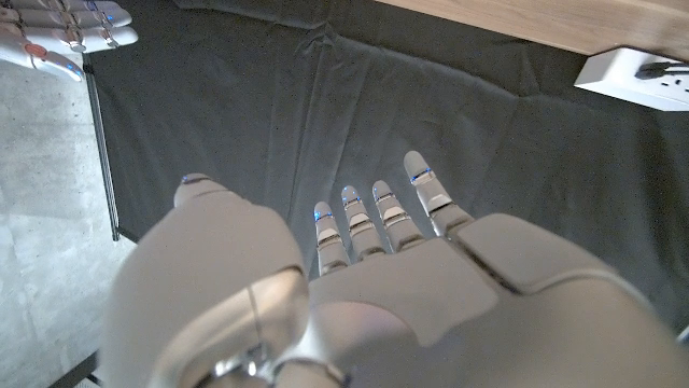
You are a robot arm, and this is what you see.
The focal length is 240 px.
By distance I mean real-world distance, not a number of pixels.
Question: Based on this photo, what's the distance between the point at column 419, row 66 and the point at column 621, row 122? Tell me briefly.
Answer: Around 35 centimeters, point to point.

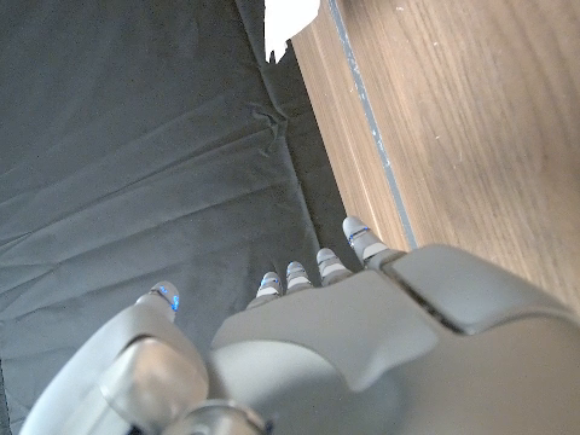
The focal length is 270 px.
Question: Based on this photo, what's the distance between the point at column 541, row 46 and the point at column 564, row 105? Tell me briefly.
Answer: Around 2 centimeters, point to point.

